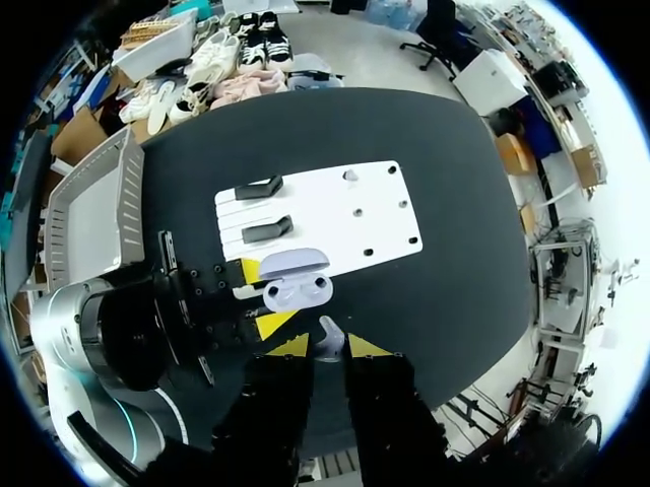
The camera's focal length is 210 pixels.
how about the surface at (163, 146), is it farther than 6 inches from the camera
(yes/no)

Yes

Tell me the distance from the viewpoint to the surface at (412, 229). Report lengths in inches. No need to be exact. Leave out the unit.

13

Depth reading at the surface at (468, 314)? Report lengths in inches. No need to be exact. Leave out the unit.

14

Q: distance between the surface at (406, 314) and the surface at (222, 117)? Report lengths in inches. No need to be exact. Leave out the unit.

19

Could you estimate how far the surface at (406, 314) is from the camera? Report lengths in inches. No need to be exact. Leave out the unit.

13

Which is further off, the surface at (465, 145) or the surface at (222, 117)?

surface at (465, 145)

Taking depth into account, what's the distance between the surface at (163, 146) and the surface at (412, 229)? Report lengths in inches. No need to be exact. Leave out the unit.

19

